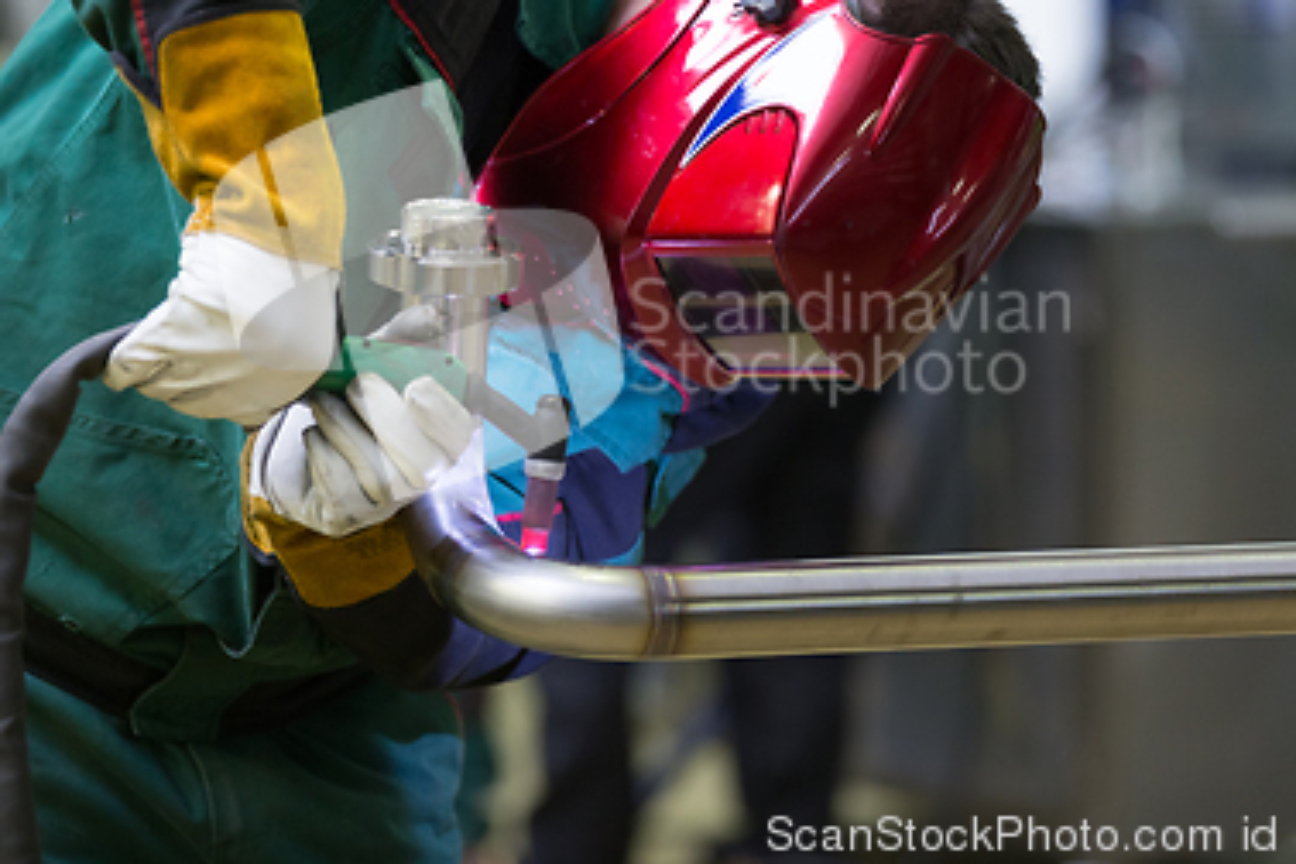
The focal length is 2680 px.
I'm wondering how far the white glove near (231, 334) is from the red welding helmet near (780, 173). Report lengths in metres. Tell me briefly.
Around 0.33m, point to point.
distance camera the black hose
Report lengths in metres. Tell me briefly.
Roughly 1.45m.
What distance separates the white glove near (231, 334) from the camera in metres? Tell me briefly.
The white glove near (231, 334) sits about 1.37m away.
what's the real distance the point at (255, 382) to the black hose near (8, 601)
Report lengths in metres. Tell me briefly.
0.19m
Does the camera see the point at (255, 382) from a shorter distance than the point at (63, 519)? Reply YES or NO.
YES
Tell me the distance between the camera and the red welding helmet. Report lengths in metres. Tell me briefly.
Looks like 1.51m.
Estimate the distance from the camera to the point at (999, 574). Report lengths in metres. Tell me briefly.
Looks like 1.45m.
